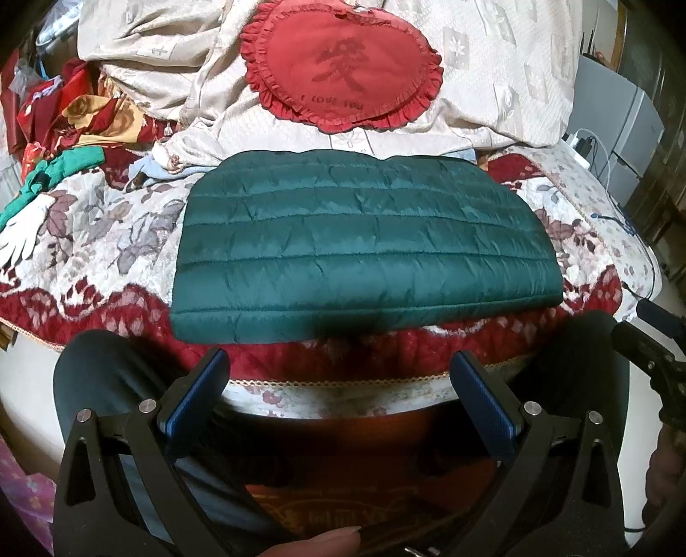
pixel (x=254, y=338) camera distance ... 22 centimeters
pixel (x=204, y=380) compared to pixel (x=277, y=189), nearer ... pixel (x=204, y=380)
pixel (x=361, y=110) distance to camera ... 50 centimeters
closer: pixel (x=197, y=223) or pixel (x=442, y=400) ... pixel (x=197, y=223)
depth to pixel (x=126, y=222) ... 34 centimeters
